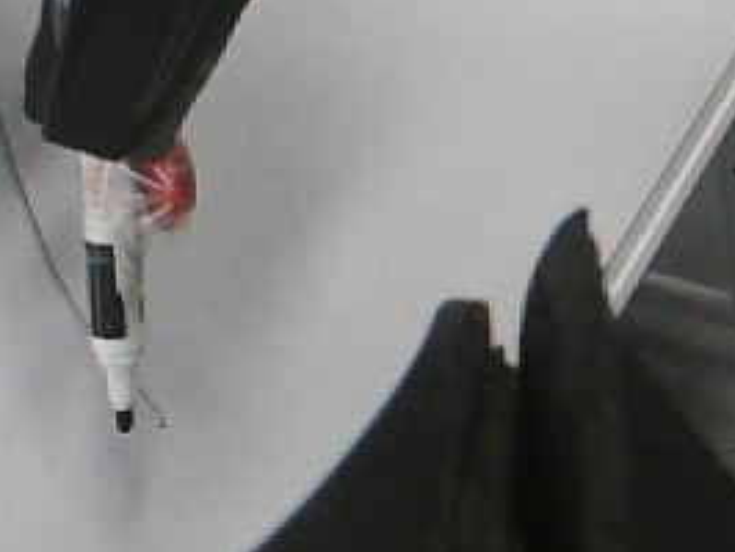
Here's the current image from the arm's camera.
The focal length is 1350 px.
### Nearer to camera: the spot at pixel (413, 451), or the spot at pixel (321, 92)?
spot at pixel (413, 451)

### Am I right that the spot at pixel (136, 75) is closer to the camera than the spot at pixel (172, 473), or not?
Yes.

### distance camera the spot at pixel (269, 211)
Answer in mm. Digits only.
468

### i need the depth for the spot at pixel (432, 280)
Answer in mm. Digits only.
502

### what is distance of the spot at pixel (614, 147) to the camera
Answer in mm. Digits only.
568

